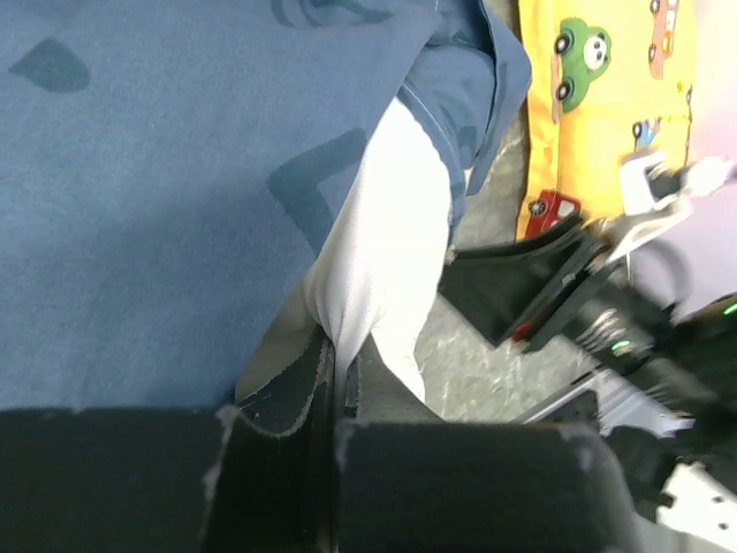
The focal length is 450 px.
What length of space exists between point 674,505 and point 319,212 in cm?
47.1

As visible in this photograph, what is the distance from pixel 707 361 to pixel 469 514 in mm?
299

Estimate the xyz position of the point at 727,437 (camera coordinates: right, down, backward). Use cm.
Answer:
(22.7, 9.9, -28.1)

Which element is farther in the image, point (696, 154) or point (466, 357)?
point (696, 154)

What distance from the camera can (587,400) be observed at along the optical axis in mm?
604

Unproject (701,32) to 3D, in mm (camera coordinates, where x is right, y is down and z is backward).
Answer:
(424, -312, -566)

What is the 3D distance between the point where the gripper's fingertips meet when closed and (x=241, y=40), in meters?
0.104

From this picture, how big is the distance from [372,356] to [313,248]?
0.049 metres

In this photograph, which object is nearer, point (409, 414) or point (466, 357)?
point (409, 414)

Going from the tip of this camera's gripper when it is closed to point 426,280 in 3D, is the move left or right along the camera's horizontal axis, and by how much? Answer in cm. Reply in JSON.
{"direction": "right", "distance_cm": 2.7}

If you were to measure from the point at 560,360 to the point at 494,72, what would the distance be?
0.448 m

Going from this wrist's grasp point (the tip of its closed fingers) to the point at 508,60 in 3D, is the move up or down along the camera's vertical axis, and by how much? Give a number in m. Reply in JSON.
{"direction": "up", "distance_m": 0.138}

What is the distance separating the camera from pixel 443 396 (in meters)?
0.480

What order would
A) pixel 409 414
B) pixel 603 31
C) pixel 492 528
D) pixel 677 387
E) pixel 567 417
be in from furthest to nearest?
pixel 567 417
pixel 603 31
pixel 677 387
pixel 409 414
pixel 492 528

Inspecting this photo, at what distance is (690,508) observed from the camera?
0.411 m

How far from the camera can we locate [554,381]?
1.906 feet

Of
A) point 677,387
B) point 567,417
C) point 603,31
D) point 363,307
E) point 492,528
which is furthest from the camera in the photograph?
point 567,417

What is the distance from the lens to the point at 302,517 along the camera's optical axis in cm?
6.5

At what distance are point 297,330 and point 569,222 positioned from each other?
24.4cm

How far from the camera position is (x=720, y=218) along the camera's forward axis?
23.78 inches

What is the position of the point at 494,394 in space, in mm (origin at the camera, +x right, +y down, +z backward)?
(148, 133, -521)

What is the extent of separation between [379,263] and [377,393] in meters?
0.060

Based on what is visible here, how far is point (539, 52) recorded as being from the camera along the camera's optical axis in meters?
0.473

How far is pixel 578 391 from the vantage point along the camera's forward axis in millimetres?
598

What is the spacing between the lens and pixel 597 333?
298 millimetres

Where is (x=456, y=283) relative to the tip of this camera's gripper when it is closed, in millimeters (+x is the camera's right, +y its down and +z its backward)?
(71, -14, -180)

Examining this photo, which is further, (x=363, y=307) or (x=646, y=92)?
(x=646, y=92)
